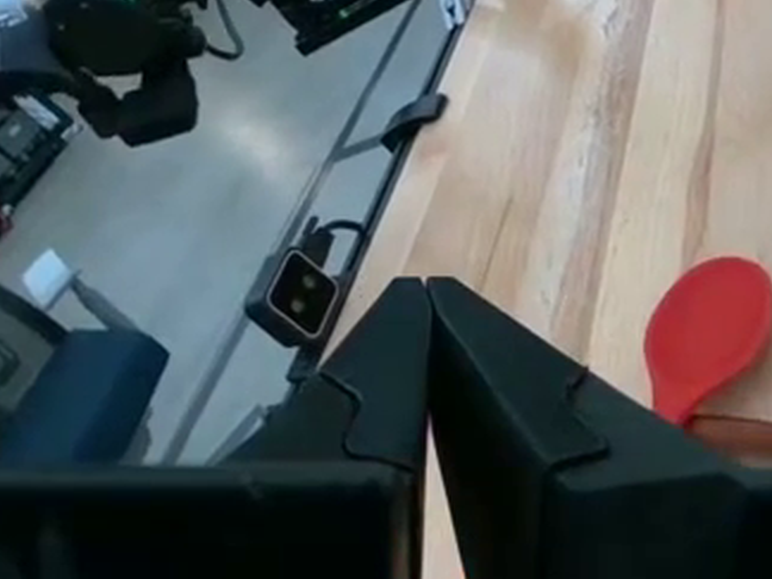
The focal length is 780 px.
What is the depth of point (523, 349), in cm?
8.0
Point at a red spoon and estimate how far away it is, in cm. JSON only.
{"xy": [713, 315], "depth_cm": 28.6}
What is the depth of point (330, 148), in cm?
279.0
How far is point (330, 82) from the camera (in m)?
3.256
